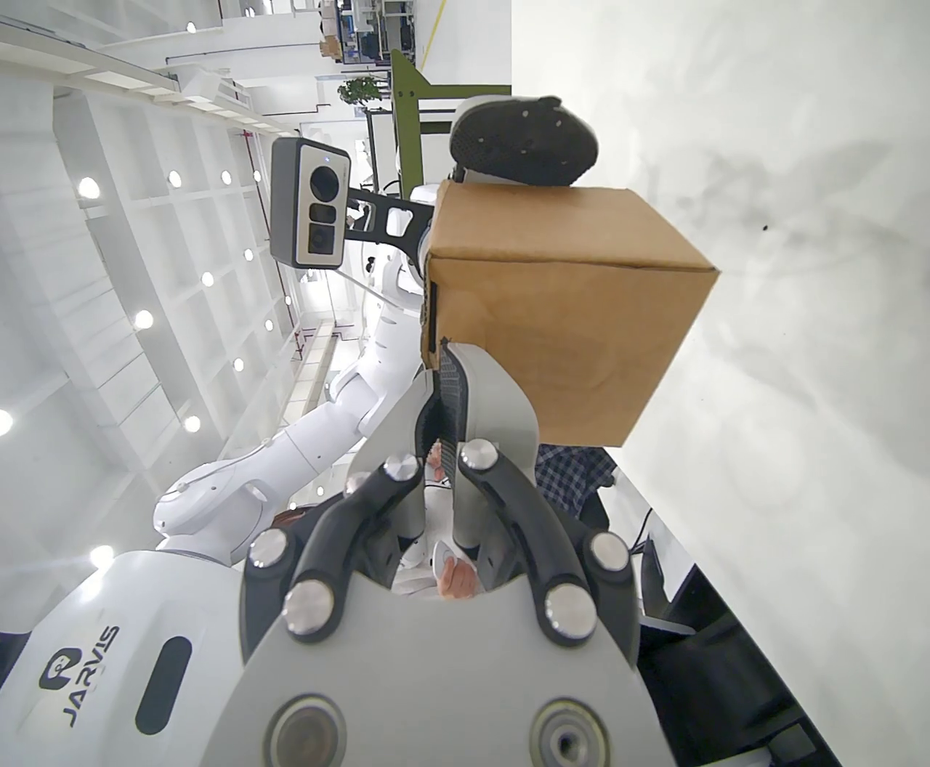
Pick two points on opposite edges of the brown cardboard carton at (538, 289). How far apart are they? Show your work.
True size ≈ 9.9 cm
Edges: (432, 230), (669, 362)
Size in the image = √((669 − 432)² + (362 − 230)²) = 271 px
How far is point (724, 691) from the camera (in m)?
0.462
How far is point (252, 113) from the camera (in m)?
4.916
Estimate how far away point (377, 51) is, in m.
4.160
